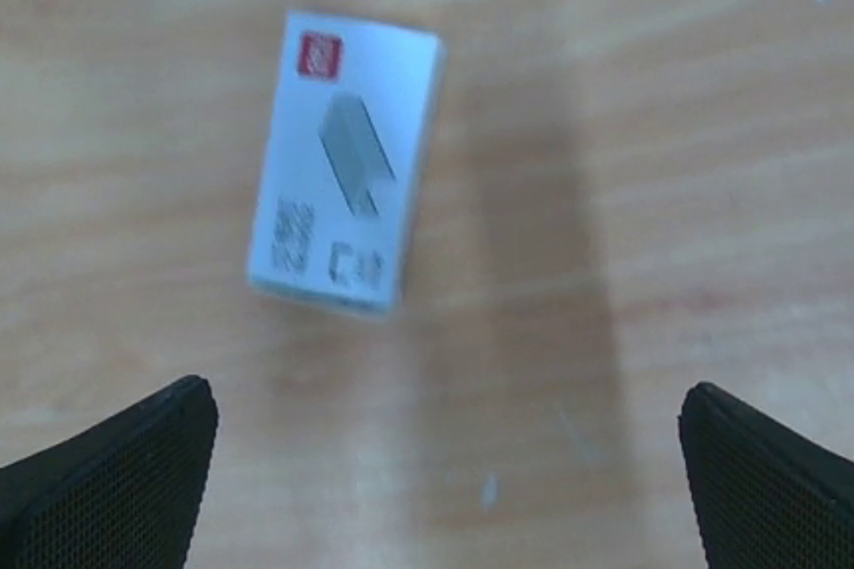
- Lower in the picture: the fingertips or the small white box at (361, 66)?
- The fingertips
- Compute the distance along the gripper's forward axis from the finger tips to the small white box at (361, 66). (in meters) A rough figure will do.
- 0.06 meters
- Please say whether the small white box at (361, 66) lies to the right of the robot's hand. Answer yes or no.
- No
